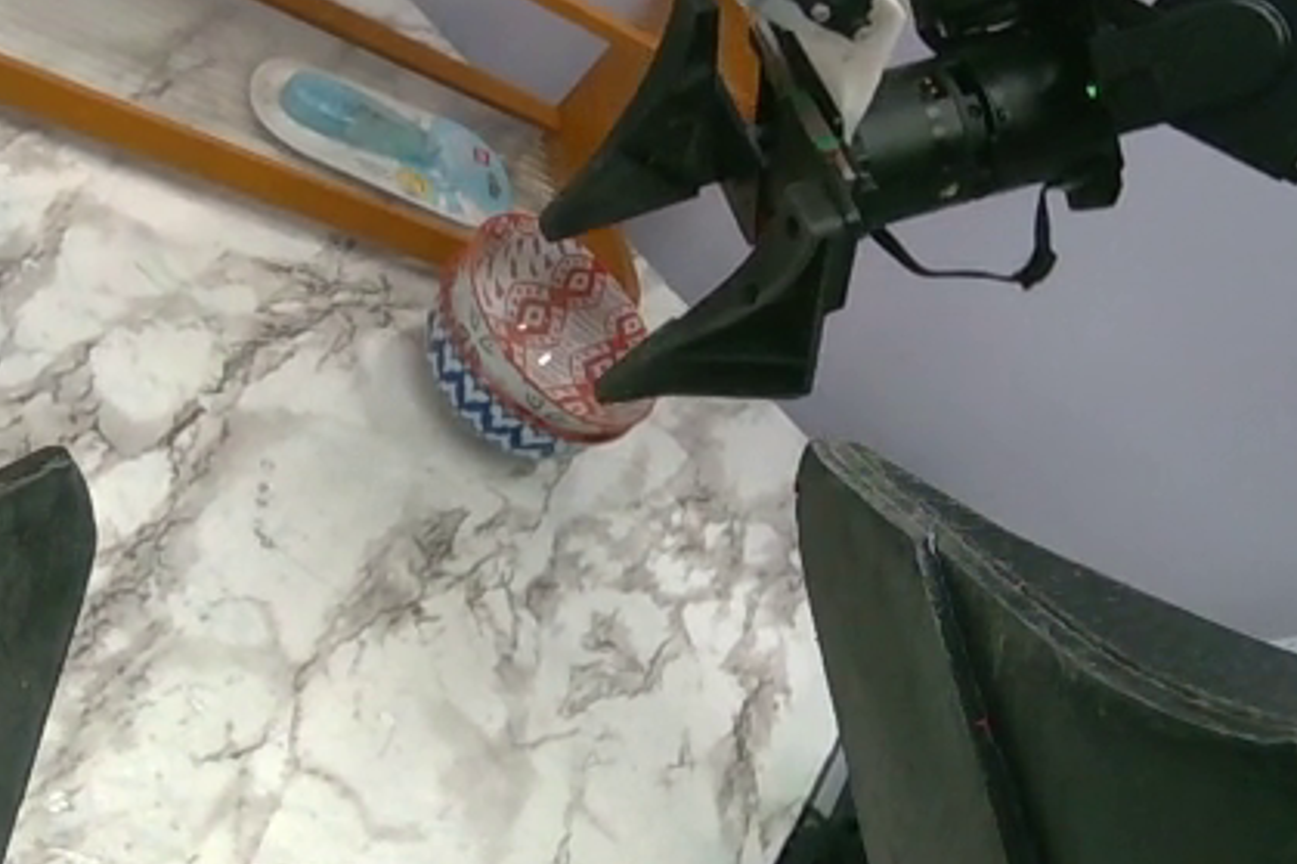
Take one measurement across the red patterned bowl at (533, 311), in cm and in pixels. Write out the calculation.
True span ≈ 11.2 cm
Opposite edges: (467, 249), (638, 420)
Span in the image = sqrt((638 - 467)^2 + (420 - 249)^2) = 242 px
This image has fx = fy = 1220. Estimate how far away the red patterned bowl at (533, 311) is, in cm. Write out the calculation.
Depth = focal length * true span / span in the image = 1220 * 11.2 / 242 = 56.5 cm
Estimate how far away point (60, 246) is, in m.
0.513
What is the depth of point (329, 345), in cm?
57.2
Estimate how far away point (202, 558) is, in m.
0.457
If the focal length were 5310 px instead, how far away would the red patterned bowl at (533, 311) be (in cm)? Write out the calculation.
Depth = focal length * true span / span in the image = 5310 * 11.2 / 242 = 245.8 cm
